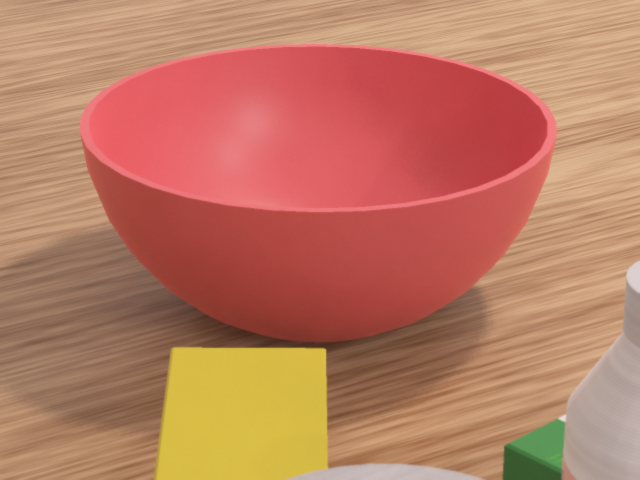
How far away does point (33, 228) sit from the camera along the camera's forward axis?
0.78 meters

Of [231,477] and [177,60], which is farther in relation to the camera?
[177,60]

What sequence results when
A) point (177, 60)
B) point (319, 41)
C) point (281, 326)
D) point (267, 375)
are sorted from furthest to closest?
point (319, 41) > point (177, 60) > point (281, 326) > point (267, 375)

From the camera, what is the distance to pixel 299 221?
0.63 metres

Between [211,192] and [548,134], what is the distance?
0.14m

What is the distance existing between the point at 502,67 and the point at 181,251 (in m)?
0.34

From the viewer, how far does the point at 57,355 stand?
685 mm

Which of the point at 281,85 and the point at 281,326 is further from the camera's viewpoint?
the point at 281,85

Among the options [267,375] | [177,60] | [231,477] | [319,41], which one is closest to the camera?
[231,477]

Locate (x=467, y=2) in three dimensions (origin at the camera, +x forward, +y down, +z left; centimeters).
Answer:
(104.5, -11.9, -7.4)

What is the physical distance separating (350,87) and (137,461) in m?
0.21

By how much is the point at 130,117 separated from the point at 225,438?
0.22 meters

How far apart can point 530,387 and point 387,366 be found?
0.05 m

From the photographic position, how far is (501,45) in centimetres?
98.3

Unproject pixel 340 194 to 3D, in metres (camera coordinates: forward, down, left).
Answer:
(0.770, -0.017, -0.008)

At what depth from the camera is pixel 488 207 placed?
2.135ft

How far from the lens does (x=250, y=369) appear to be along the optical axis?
58.3 cm

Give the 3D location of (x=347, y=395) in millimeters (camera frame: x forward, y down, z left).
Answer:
(661, 49, -9)

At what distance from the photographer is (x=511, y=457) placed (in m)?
0.58

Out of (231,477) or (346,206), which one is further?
(346,206)

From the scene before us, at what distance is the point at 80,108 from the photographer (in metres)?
0.90

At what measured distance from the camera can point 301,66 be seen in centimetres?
77.2

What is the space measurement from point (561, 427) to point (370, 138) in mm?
211
